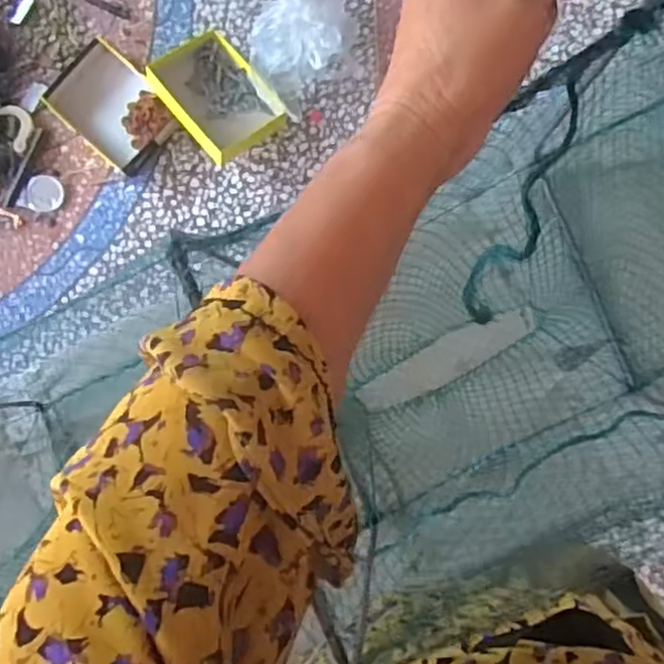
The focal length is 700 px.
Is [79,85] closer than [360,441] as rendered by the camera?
No

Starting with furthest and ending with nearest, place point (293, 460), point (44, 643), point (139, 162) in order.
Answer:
point (139, 162)
point (293, 460)
point (44, 643)

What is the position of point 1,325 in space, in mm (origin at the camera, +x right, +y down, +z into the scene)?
(-616, -14, 1299)

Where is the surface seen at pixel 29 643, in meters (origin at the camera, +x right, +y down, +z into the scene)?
(-0.082, 0.084, 0.193)

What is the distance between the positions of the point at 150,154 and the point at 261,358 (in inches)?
45.23

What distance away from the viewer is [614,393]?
52.0cm

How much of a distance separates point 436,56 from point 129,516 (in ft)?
0.61

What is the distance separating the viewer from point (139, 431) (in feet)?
0.73

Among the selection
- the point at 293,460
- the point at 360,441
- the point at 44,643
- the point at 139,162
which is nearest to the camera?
the point at 44,643

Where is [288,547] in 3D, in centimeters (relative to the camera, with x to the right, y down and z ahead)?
(-1.5, 7.2, 23.8)

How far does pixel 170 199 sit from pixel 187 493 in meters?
1.15

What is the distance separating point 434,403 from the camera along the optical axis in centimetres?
54.4

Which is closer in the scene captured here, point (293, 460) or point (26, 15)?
point (293, 460)

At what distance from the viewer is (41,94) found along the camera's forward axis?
4.253ft

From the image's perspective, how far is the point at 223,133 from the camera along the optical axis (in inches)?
48.63

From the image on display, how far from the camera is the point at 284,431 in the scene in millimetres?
232

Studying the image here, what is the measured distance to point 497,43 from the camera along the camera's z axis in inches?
9.61

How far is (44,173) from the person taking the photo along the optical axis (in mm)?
1302

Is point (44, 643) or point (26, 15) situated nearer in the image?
point (44, 643)

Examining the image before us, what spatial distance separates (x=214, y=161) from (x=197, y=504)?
110.0 cm

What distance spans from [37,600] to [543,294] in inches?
16.84

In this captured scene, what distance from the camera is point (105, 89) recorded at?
50.95 inches

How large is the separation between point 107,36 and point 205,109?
26.2 centimetres
